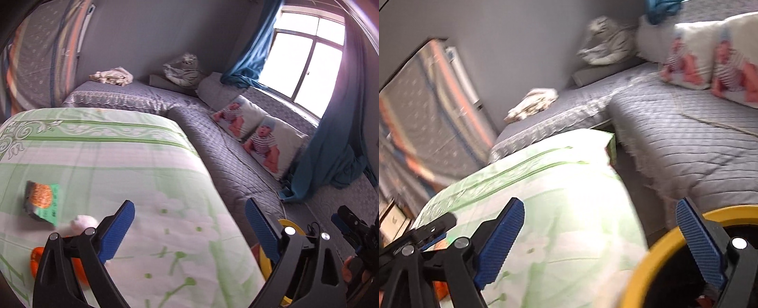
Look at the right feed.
[INFO] measured depth of the spot at (633, 48): 186 centimeters
[INFO] farther from camera (the spot at (478, 100) vs the spot at (447, 108)): the spot at (478, 100)
[INFO] distance camera to the spot at (657, 281): 22 centimeters
[INFO] viewer distance to the spot at (704, 18): 83 centimeters
[INFO] closer one (the spot at (657, 147), the spot at (569, 247)): the spot at (569, 247)
